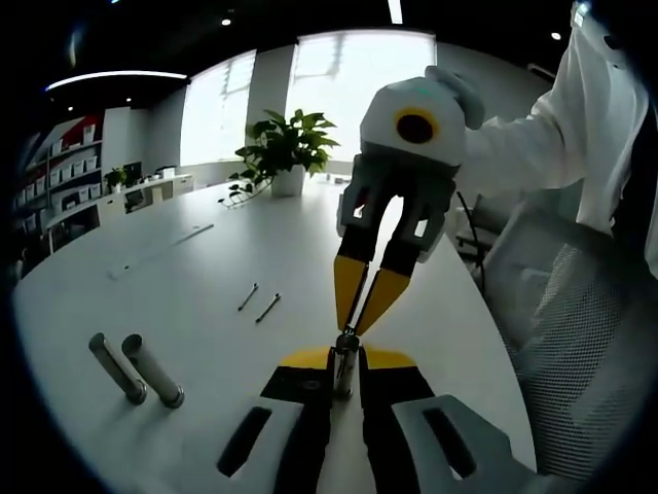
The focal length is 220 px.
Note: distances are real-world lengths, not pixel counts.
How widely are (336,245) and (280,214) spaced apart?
25.2 centimetres

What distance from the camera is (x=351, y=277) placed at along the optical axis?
13.7 centimetres

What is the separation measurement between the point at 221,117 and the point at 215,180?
1050mm

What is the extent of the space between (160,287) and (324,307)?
240mm

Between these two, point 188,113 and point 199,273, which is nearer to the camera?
point 199,273

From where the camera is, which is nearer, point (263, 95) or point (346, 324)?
point (346, 324)

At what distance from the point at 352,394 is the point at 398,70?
2.811 metres

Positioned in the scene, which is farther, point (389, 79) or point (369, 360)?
point (389, 79)

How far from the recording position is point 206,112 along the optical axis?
101.80 inches

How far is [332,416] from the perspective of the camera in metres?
0.125

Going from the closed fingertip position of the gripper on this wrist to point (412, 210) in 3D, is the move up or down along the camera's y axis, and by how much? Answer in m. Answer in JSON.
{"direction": "up", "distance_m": 0.087}

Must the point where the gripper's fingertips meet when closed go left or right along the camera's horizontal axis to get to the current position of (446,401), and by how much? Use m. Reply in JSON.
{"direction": "right", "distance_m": 0.031}

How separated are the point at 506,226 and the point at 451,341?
22.9 cm

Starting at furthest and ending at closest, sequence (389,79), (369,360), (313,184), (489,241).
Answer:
(389,79), (489,241), (313,184), (369,360)

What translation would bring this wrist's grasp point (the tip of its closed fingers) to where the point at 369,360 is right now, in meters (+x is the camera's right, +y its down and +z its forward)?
(0.009, -0.009, -0.025)

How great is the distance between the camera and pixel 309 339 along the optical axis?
197 mm

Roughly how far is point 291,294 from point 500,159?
0.310 m

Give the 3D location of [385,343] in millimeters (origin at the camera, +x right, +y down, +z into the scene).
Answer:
(42, 90, 198)

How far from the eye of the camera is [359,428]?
0.382 ft

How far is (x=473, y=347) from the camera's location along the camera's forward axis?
0.189m

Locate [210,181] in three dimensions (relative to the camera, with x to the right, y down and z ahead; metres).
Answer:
(-2.200, -1.165, 3.006)

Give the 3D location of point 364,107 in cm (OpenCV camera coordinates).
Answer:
(24.8, -163.7, 207.8)

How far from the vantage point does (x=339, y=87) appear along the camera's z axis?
203.6 cm

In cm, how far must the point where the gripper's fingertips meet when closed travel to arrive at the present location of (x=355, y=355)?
0.9

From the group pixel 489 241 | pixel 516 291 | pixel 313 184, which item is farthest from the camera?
pixel 489 241

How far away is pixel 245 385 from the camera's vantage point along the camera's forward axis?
0.454ft

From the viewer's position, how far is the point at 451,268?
35.8 centimetres
